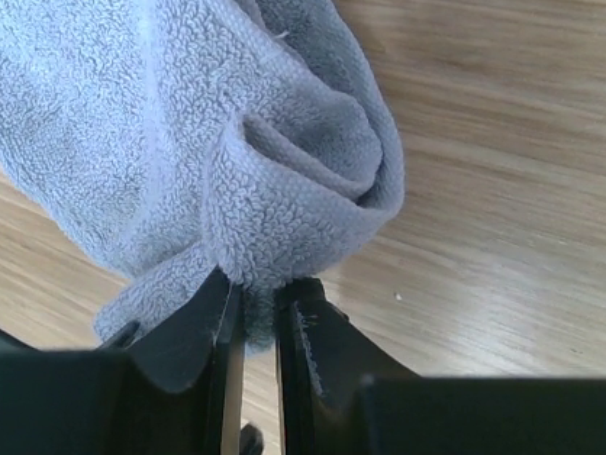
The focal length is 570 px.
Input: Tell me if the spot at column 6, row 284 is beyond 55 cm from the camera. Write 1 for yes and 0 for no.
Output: 0
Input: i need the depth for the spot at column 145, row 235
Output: roughly 17.9 cm
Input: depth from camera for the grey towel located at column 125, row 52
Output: roughly 15.4 cm
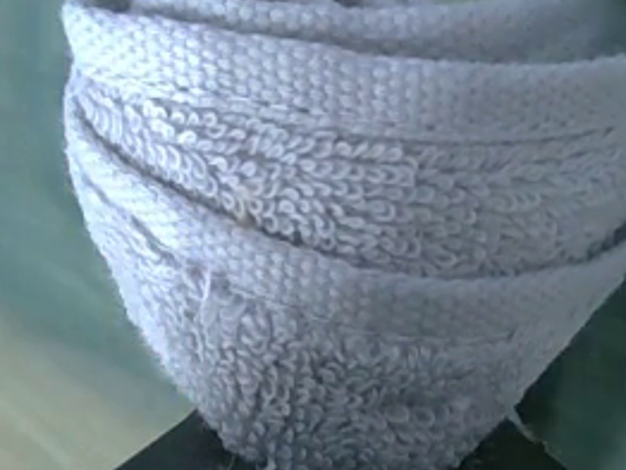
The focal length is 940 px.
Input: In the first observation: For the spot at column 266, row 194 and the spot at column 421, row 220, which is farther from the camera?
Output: the spot at column 421, row 220
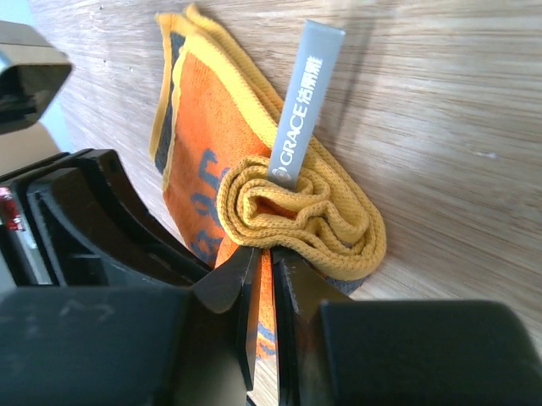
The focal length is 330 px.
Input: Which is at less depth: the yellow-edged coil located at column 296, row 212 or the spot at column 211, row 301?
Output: the spot at column 211, row 301
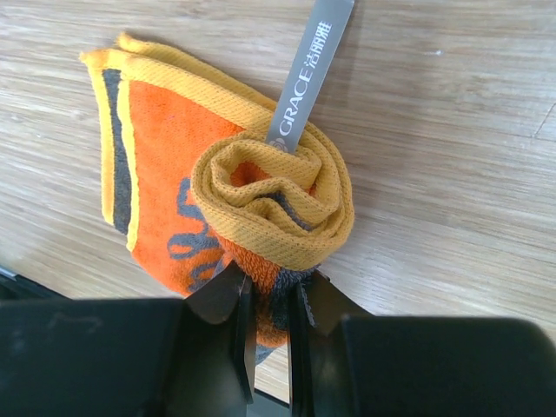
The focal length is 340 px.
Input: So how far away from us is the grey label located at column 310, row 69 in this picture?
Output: roughly 11.6 cm
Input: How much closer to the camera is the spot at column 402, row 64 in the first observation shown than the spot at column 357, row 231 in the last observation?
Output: 2.5 cm
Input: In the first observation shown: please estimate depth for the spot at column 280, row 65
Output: roughly 12.2 cm
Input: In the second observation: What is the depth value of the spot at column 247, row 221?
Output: roughly 8.6 cm
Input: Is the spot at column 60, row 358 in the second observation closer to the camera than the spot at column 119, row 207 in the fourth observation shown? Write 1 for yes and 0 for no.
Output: 0
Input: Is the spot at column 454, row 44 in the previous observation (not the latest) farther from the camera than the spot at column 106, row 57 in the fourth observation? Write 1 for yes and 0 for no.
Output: 0
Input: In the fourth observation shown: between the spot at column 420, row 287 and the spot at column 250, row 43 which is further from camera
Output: the spot at column 420, row 287
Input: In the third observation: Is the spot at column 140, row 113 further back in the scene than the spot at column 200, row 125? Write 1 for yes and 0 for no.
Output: 1
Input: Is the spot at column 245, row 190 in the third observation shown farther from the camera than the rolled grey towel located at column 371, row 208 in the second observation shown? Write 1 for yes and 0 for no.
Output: 1
